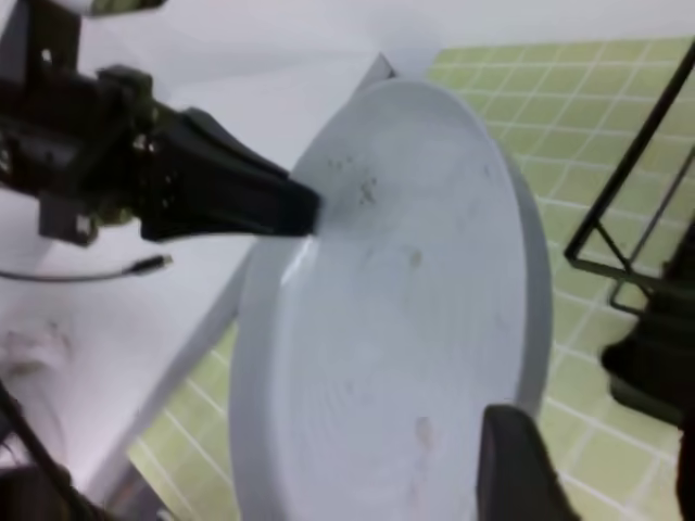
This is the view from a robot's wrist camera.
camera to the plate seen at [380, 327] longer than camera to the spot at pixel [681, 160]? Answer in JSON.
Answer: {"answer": false}
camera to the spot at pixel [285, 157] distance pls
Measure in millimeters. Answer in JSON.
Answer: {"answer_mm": 856}
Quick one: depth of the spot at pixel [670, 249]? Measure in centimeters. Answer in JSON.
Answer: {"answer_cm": 46.2}
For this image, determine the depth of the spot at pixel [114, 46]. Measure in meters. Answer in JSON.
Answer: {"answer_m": 1.264}
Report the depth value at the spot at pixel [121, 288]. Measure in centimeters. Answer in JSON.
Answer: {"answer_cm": 95.5}
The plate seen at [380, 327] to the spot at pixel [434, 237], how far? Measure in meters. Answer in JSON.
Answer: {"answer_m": 0.041}
